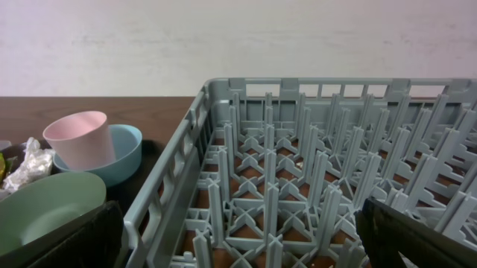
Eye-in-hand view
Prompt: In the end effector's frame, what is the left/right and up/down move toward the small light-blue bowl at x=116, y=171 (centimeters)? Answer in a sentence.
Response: To line the gripper up with the small light-blue bowl at x=116, y=171 in its own frame, it should move 16.9 cm to the left and 11.8 cm down.

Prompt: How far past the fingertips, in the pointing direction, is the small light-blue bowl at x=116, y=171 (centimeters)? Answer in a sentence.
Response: The along-axis distance from the fingertips to the small light-blue bowl at x=116, y=171 works out to 21.0 cm.

